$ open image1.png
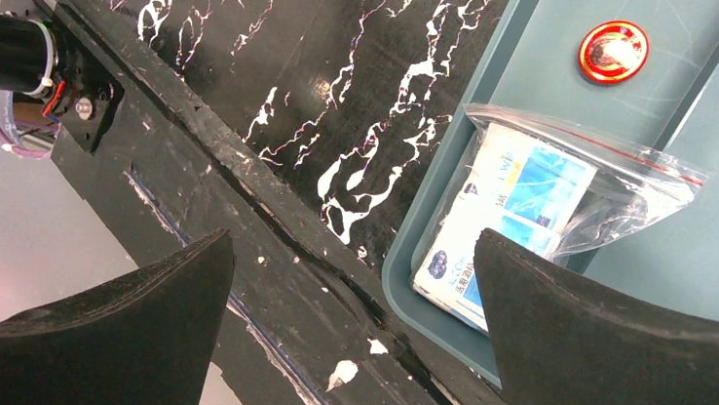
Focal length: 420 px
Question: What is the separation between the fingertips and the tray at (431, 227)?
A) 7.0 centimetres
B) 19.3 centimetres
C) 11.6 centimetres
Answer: A

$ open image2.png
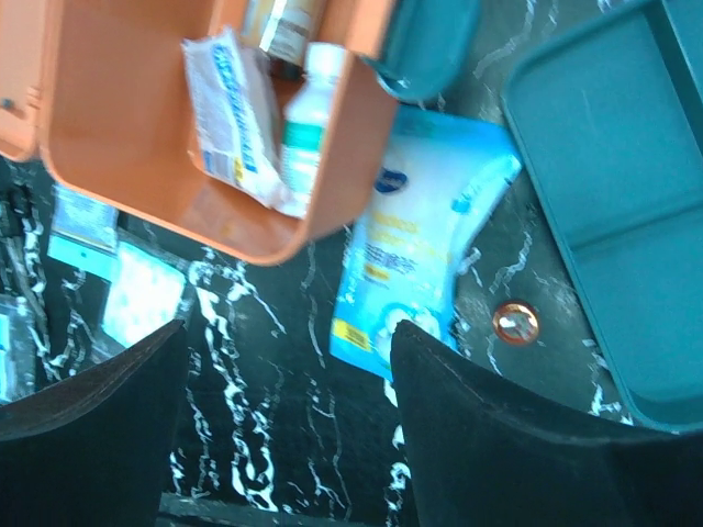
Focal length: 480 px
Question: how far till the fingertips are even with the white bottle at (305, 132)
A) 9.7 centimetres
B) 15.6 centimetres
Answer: B

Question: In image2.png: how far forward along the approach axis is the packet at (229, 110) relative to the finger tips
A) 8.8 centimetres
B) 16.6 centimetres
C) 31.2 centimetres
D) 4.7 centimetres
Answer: B

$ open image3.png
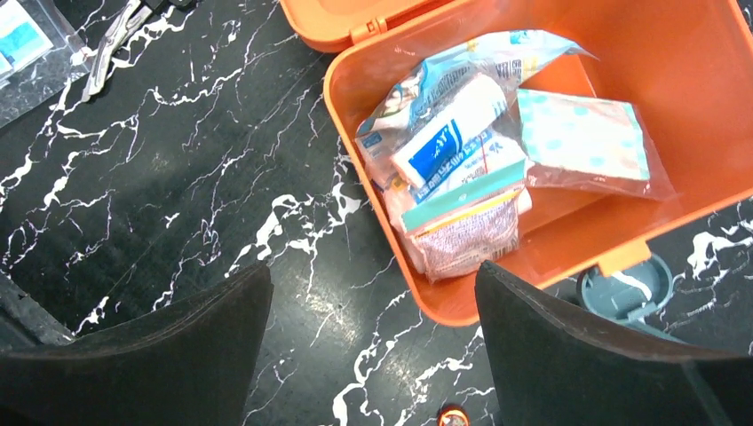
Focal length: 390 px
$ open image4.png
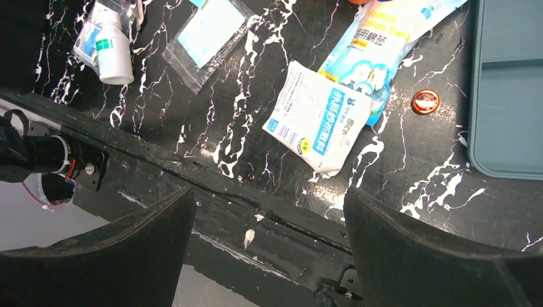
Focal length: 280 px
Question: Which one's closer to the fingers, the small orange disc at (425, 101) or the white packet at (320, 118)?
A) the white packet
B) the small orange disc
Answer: A

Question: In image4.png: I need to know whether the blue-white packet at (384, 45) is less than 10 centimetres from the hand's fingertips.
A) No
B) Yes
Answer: A

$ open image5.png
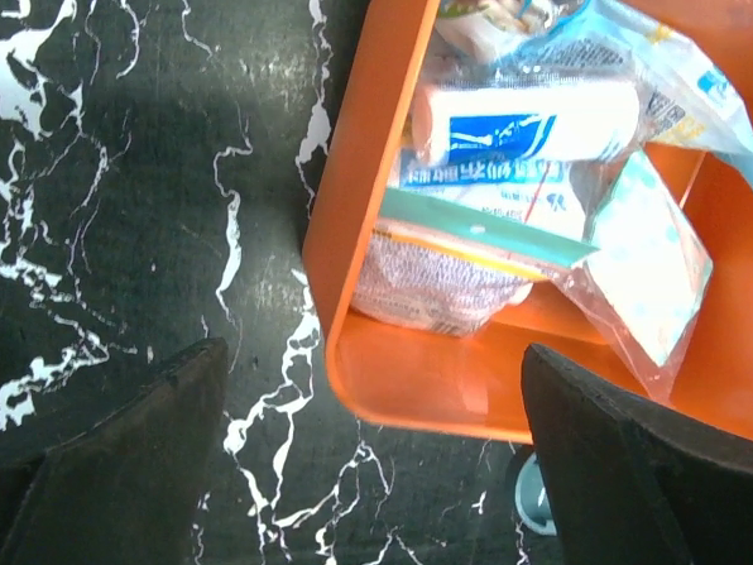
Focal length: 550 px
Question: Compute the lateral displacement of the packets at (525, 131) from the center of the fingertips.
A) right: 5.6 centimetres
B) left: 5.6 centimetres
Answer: A

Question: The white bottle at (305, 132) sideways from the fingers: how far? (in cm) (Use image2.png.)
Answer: right: 1.1 centimetres

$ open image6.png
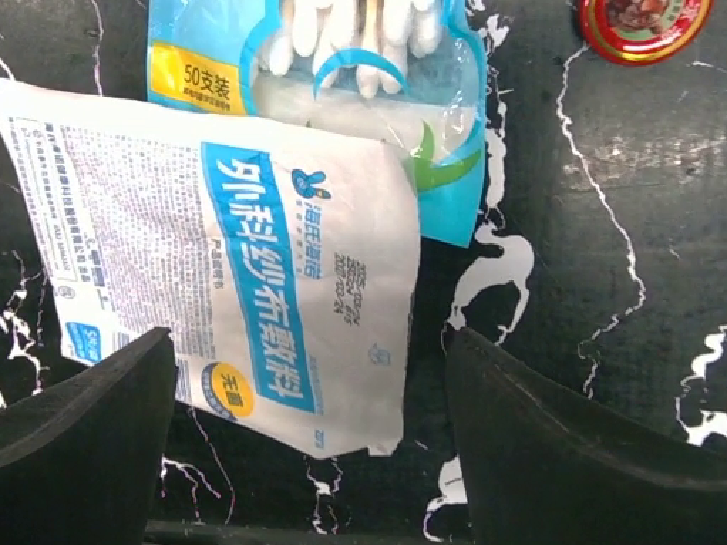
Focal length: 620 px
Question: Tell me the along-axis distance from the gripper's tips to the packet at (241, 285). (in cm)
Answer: 1.2 centimetres

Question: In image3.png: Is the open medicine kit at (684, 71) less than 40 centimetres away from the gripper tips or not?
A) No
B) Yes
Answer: B

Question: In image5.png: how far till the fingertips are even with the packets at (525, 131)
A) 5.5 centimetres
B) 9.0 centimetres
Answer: B

